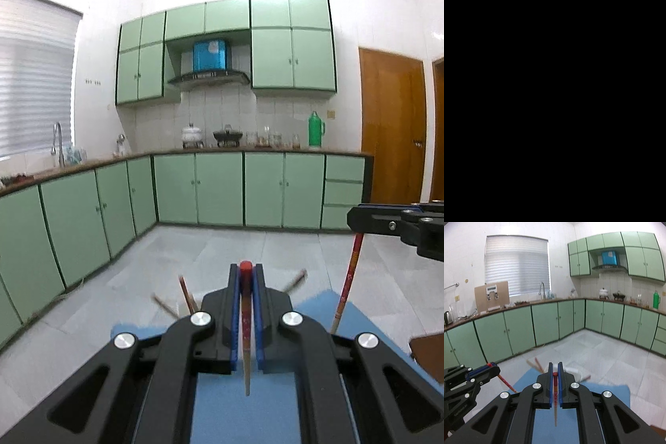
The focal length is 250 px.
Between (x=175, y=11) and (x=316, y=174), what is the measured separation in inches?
89.42

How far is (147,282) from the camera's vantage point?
1559 millimetres

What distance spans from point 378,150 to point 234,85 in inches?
70.35

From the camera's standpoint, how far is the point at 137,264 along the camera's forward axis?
178.2cm

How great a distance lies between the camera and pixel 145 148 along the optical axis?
292.2 cm

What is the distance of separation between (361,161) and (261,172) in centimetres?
92.2

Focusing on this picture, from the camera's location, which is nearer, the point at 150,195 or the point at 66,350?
the point at 66,350

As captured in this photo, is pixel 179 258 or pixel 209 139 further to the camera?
pixel 209 139

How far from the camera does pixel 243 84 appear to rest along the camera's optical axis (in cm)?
236.6

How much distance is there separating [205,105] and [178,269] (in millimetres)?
1888

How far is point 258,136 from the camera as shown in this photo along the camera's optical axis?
2191mm

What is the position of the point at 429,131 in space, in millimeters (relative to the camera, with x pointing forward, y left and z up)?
(1936, -2407, 1061)

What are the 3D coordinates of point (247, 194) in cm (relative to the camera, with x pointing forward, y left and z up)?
(224.3, -24.1, 25.7)

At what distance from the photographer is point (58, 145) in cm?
162.8

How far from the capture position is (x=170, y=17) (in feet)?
6.179

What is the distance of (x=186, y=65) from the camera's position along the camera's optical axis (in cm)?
244.6

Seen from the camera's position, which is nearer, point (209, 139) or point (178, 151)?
point (178, 151)

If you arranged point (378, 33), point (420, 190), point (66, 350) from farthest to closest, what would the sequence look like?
point (420, 190)
point (378, 33)
point (66, 350)

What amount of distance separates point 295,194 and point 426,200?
1.782 meters

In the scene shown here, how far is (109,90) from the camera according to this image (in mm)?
2212

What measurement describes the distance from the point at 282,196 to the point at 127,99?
1.959m

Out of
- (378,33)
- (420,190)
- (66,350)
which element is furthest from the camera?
(420,190)

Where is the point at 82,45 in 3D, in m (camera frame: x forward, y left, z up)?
(1.633, 1.434, 1.696)
